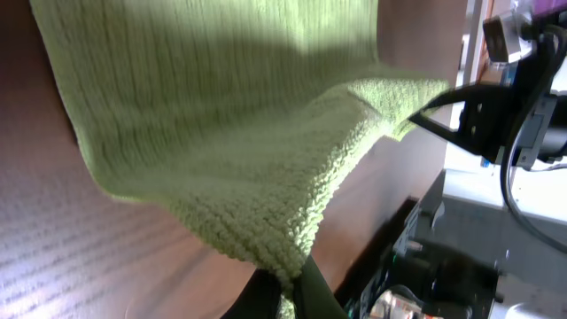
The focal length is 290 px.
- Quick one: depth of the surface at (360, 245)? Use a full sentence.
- From the viewpoint of this photo, the surface at (360, 245) is 0.433m away.
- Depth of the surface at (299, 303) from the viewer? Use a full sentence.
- The camera is separated from the surface at (299, 303) by 0.061m.
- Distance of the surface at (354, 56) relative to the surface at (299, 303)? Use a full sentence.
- The surface at (299, 303) and the surface at (354, 56) sit about 0.279m from each other.
